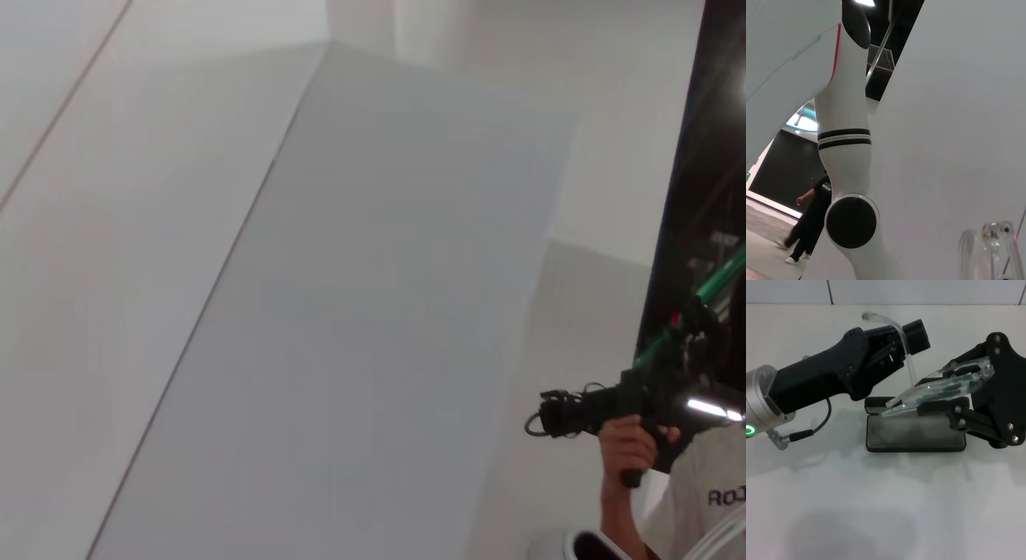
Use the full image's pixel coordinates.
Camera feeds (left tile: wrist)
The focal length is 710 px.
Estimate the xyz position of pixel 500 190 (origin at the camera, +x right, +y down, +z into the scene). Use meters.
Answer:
(0.186, -0.127, 0.974)

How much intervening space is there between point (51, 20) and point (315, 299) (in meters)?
0.48

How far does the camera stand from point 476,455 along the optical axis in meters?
0.82

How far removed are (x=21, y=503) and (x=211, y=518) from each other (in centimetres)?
22.0

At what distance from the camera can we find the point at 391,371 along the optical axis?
0.86 metres

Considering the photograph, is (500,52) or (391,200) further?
(500,52)

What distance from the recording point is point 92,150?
0.59 meters

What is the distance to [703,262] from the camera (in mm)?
4986

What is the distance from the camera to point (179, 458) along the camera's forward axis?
2.680ft

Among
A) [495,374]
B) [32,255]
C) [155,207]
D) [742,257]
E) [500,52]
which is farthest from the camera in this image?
[742,257]

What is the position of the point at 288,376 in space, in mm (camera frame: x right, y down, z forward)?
(-93, 113, 860)

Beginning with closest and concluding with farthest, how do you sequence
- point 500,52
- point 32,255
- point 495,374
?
1. point 32,255
2. point 495,374
3. point 500,52

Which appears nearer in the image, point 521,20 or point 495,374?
point 495,374

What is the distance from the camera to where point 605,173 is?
2146 mm

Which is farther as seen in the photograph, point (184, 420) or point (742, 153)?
point (742, 153)

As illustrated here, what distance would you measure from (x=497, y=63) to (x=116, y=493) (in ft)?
6.32

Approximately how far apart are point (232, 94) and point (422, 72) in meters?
0.35

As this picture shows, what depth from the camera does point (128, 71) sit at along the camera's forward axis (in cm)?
60.5

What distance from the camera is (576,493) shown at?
175.6 cm

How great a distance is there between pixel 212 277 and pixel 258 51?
0.28m

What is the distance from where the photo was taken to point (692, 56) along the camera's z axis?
2.35 metres

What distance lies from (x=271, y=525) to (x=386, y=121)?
0.57 m

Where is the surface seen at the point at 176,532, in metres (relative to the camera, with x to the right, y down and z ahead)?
(-0.206, 0.273, 0.784)
